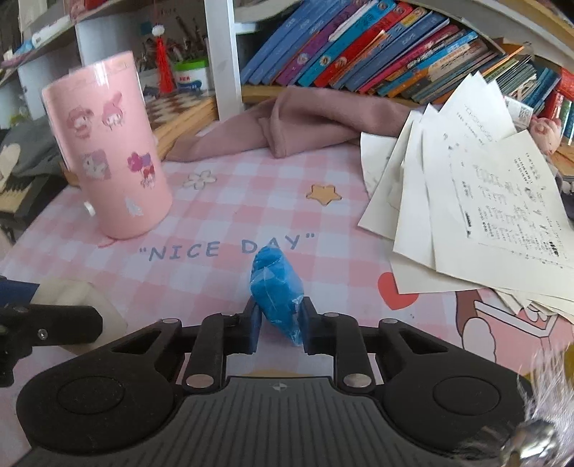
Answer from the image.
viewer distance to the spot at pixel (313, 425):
0.041 m
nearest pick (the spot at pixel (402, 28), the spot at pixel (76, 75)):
the spot at pixel (76, 75)
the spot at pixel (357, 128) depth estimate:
0.315 m
